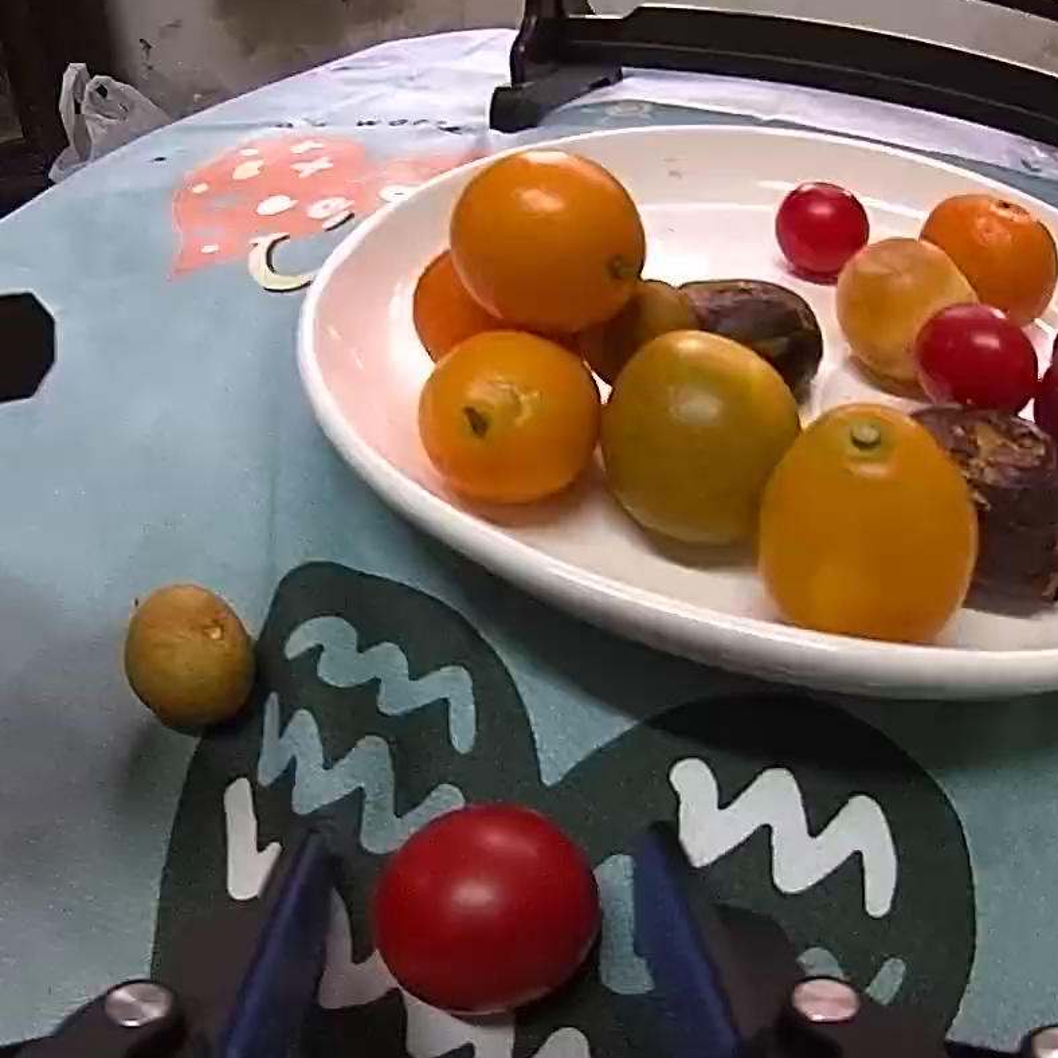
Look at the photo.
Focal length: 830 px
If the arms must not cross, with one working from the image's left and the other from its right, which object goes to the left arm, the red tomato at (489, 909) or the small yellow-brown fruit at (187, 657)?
the small yellow-brown fruit
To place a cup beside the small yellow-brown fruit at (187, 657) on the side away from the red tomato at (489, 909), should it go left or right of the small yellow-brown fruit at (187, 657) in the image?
left
